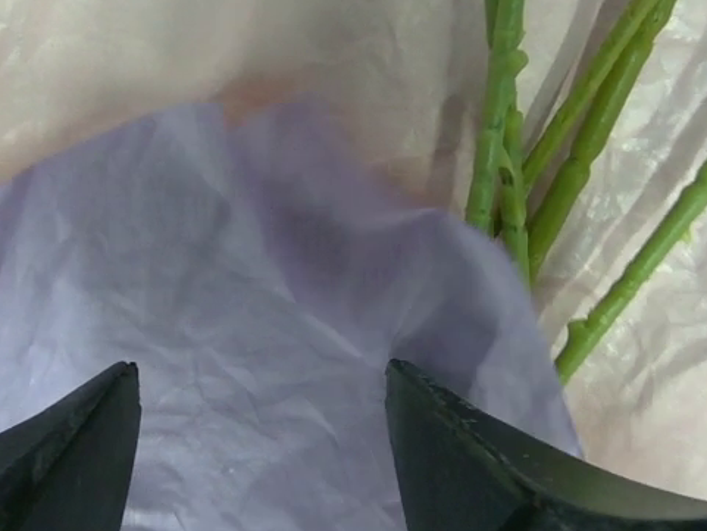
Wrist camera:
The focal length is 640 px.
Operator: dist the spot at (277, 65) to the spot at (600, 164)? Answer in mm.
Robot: 72 mm.
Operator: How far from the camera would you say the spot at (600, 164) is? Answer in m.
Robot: 0.14 m.
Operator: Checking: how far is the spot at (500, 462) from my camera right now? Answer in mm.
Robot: 88 mm.
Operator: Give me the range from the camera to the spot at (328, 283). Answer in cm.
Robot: 15 cm.
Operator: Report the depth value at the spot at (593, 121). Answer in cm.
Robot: 14 cm.
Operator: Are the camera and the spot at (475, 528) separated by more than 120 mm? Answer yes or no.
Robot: No.
